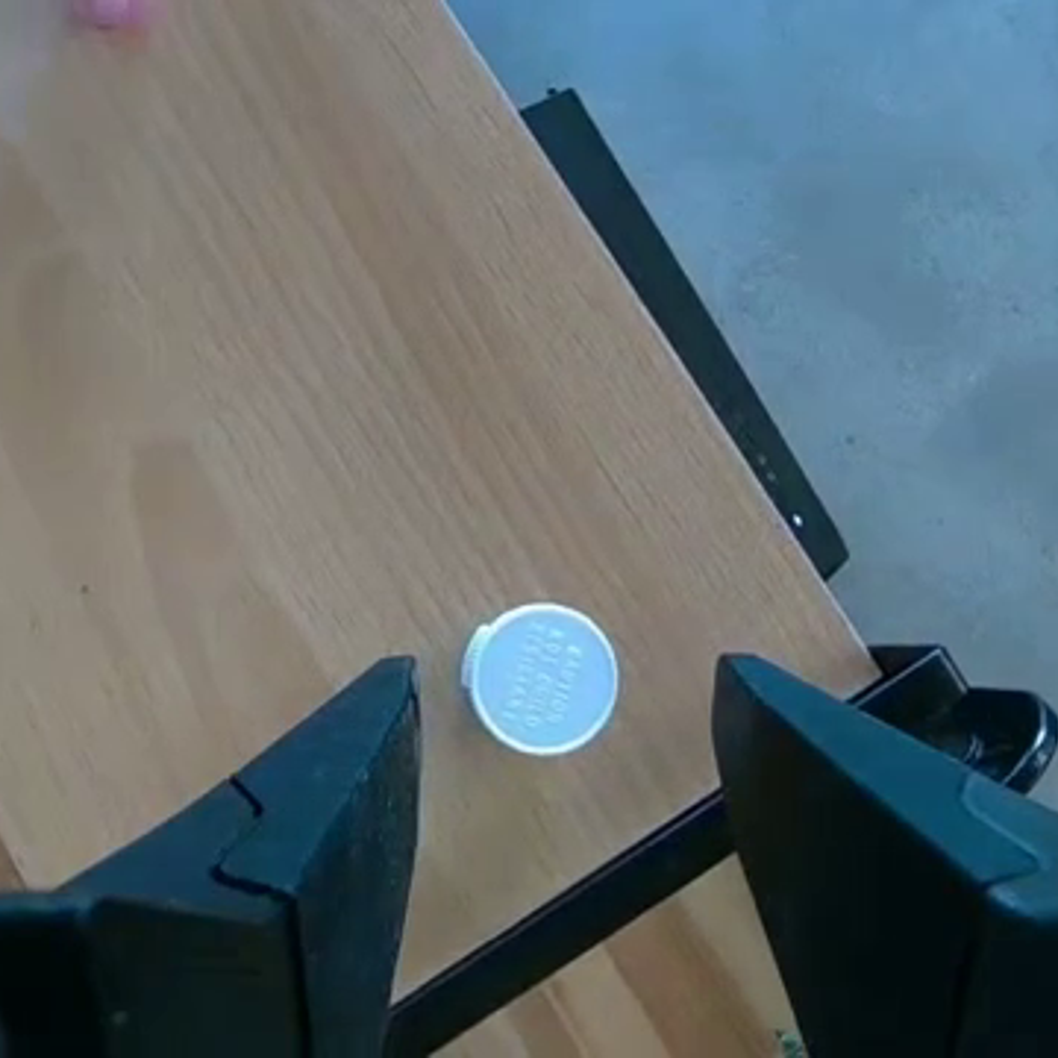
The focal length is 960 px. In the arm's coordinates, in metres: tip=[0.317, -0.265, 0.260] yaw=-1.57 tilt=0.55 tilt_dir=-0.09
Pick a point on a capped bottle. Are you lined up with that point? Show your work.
Capped bottle: pixel (539, 677)
Where the gripper would land: (536, 699)
Offset right in the picture ≈ 0.001 m
Offset up in the picture ≈ 0.004 m
Picture right, in the arm's axes = (cos(yaw), sin(yaw)) = (cos(-1.57), sin(-1.57)) = (0.001, -1.000)
Picture up, in the arm's axes = (-sin(yaw), cos(yaw)) = (1.000, 0.001)
Move = offset right × picture right + offset up × picture up = 0.001 × (0.001, -1.000) + 0.004 × (1.000, 0.001) = (0.004, -0.001) m
New position = tip + move = (0.317, -0.265) + (0.004, -0.001) = (0.321, -0.266) m
Distance to move = √(0.004² + (-0.001)²) = 0.004 m
Lined up (within 0.02 m)? 0.004 < 0.02, so yes
